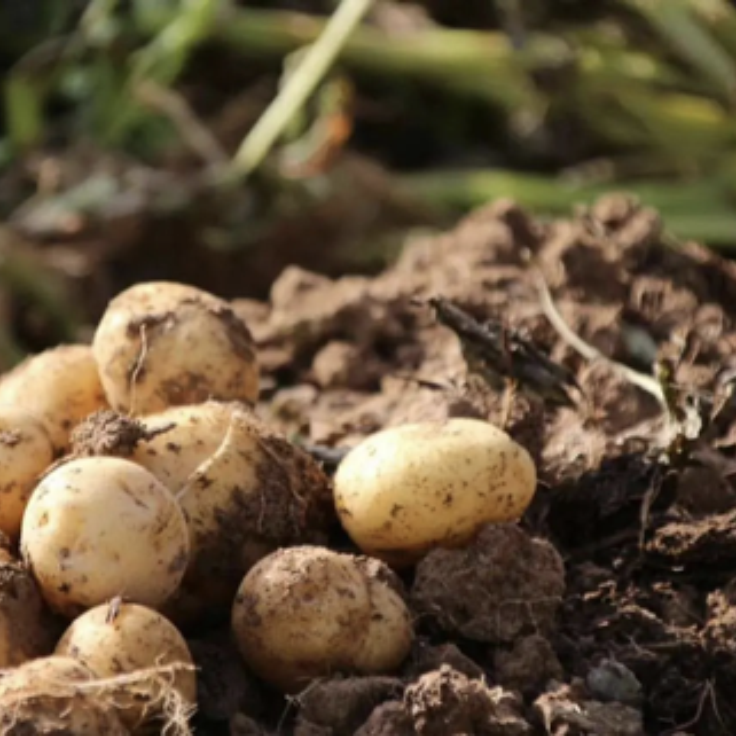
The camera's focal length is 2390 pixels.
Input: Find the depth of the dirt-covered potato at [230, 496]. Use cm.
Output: 73.2 cm
